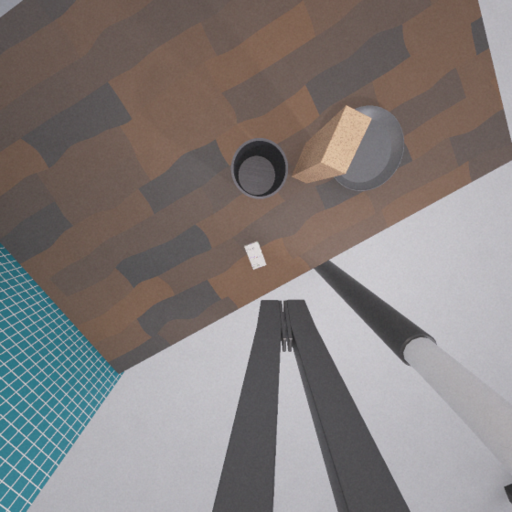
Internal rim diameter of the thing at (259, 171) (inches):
3in
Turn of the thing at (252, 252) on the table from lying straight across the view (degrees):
70°
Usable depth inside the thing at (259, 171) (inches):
4in
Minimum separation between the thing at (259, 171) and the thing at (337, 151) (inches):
1in
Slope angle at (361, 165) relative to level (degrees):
0°
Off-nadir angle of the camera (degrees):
15°
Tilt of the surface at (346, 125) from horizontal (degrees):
0°
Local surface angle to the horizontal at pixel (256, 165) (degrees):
0°
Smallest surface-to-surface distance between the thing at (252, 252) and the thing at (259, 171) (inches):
3in
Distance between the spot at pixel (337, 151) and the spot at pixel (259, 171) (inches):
8in
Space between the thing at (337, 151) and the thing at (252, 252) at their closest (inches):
6in
